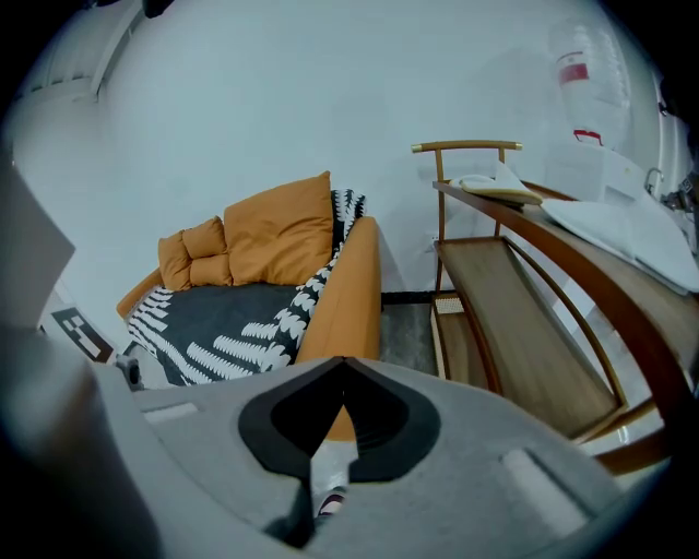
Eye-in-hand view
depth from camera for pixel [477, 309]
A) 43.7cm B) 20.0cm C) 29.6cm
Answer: C) 29.6cm
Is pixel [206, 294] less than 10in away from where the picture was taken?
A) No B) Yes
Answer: A) No
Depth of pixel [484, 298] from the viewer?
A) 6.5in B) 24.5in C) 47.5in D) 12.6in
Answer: D) 12.6in
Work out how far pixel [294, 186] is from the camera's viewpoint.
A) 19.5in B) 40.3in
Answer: A) 19.5in
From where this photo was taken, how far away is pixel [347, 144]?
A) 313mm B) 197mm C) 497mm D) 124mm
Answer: C) 497mm
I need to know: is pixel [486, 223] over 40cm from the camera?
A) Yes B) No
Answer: A) Yes
